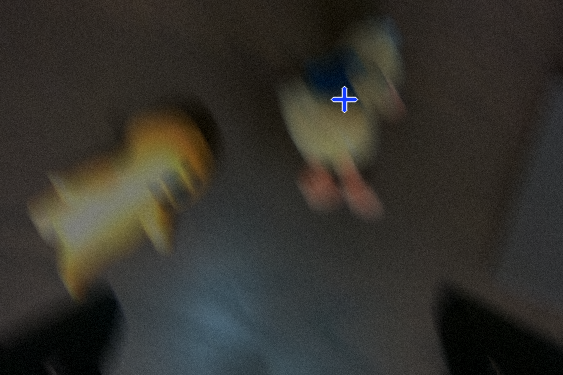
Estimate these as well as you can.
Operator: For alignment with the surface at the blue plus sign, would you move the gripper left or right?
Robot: Right.
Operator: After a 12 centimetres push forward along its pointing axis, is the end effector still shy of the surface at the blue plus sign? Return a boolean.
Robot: True
